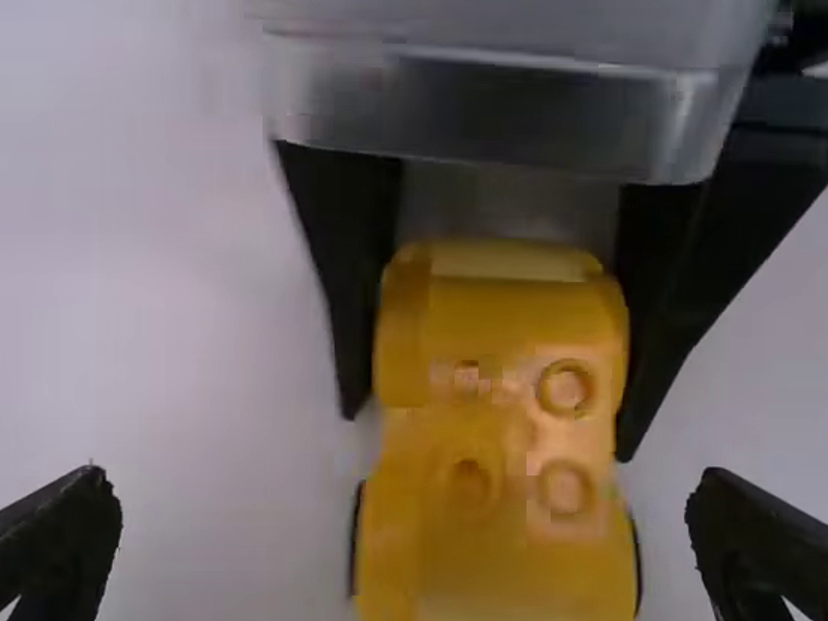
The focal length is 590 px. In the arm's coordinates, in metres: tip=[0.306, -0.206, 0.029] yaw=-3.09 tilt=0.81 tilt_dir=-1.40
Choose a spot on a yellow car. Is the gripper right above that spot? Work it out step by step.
Yellow car: pixel (503, 449)
Going straight down, the gripper lands at: (415, 500)
Offset right in the picture ≈ 0.019 m
Offset up in the picture ≈ 0.010 m
Picture right, in the arm's axes = (cos(yaw), sin(yaw)) = (cos(-3.09), sin(-3.09)) = (-0.999, -0.052)
Picture up, in the arm's axes = (-sin(yaw), cos(yaw)) = (0.052, -0.999)
Move = offset right * picture right + offset up * picture up = 0.019 * (-0.999, -0.052) + 0.010 * (0.052, -0.999) = (-0.018, -0.011) m
Target = tip + move = (0.306, -0.206) + (-0.018, -0.011) = (0.288, -0.217) m
Distance to move = sqrt((-0.018)^2 + (-0.011)^2) = 0.021 m
Lined up (within 0.02 m)? 0.021 >= 0.02, so no
